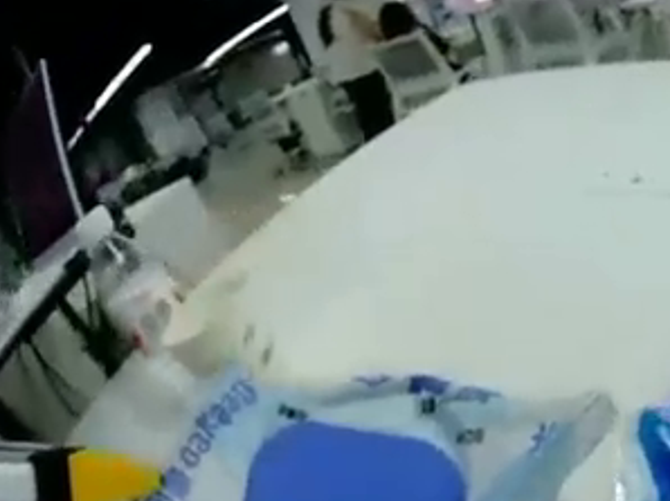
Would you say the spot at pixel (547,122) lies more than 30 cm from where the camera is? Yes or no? Yes
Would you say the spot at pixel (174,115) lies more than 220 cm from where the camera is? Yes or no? Yes
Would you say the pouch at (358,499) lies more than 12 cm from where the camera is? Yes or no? Yes
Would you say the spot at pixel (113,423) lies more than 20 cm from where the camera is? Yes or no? Yes
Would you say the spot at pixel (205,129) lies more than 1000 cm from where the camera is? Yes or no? No
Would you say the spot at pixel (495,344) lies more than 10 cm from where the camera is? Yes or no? Yes
